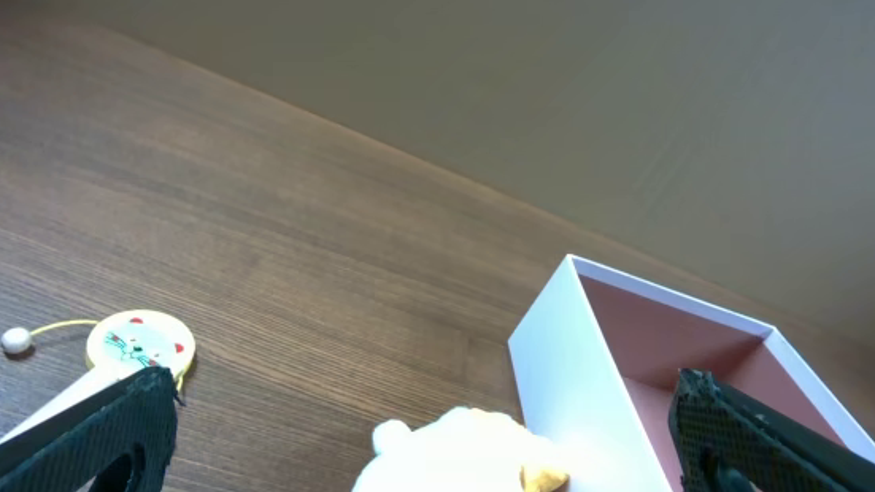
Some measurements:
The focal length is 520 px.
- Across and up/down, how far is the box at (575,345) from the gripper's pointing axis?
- Right 8.9 cm, down 13.6 cm.
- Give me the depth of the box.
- 30.9 cm.
